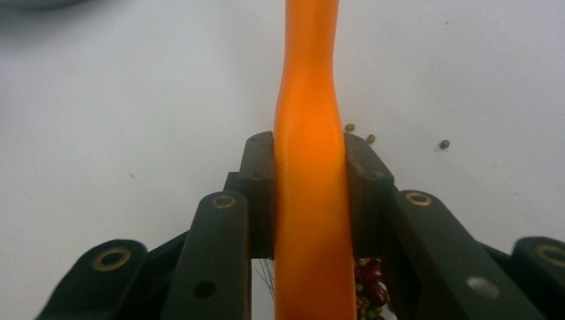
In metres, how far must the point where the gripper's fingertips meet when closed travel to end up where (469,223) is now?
0.091

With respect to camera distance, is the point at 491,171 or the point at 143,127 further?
the point at 143,127

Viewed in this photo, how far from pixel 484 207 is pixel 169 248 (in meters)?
0.146

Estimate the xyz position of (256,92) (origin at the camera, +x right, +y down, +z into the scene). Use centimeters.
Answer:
(-1.5, -4.0, 17.5)

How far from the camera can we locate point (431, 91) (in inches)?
6.30

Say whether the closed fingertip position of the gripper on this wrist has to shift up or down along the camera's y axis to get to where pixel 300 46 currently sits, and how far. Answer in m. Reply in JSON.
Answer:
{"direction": "up", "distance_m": 0.037}

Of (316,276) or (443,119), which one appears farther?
(443,119)

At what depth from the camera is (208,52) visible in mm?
187

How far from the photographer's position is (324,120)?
76mm

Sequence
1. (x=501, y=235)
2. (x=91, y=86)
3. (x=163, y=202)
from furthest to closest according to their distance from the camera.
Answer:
1. (x=91, y=86)
2. (x=163, y=202)
3. (x=501, y=235)

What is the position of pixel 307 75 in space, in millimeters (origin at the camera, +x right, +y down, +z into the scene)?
(7, -22, 76)

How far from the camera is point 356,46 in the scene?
0.174m

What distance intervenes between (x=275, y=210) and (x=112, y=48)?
0.634 feet

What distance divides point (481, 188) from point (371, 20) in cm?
11.4

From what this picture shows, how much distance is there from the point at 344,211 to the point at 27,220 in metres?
0.201

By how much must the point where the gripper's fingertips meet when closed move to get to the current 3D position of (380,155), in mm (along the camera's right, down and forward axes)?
(44, -9, 42)

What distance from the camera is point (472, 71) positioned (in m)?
0.160

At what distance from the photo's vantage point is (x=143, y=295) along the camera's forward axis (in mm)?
57

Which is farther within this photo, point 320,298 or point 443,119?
point 443,119

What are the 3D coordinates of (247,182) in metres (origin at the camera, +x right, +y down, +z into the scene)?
(-0.008, 0.005, 0.069)

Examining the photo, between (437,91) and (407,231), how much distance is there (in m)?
0.127

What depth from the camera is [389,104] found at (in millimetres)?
162

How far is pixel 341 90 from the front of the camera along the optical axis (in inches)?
6.59

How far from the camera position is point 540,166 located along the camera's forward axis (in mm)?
143

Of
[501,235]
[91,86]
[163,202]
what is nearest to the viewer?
[501,235]

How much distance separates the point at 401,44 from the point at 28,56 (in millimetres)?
256

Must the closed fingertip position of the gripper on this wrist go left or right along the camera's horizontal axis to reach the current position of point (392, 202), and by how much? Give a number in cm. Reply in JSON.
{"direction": "right", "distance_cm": 1.7}
